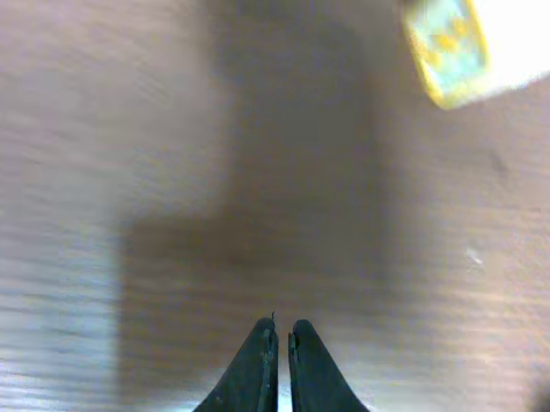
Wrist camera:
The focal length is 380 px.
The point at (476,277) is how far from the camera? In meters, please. 0.123 m
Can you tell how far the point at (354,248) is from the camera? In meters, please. 0.118 m
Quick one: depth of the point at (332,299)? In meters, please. 0.116 m
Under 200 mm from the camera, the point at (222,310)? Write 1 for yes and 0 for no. 1
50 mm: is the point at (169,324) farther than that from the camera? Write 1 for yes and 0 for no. 1
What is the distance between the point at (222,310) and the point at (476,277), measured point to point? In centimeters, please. 8.4 cm
